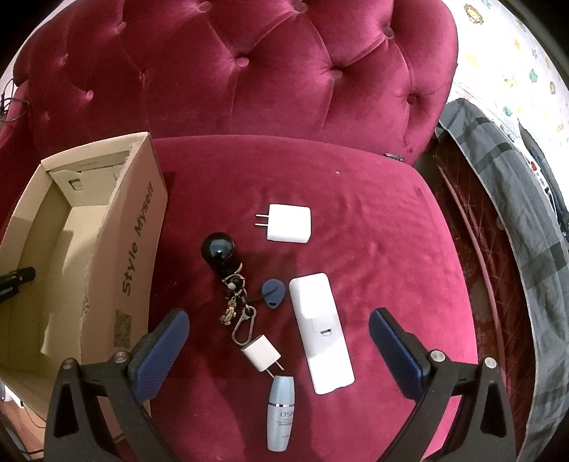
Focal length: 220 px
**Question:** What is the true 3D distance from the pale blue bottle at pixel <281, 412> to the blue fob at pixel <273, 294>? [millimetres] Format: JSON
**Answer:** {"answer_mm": 129}

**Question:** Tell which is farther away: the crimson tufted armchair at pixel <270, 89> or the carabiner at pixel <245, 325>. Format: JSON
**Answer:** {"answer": "crimson tufted armchair"}

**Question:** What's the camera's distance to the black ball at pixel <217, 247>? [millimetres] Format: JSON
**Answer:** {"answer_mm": 214}

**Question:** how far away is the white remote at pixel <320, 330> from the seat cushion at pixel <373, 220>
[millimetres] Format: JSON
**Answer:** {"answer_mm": 185}

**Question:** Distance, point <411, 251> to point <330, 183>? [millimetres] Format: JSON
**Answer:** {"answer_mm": 167}

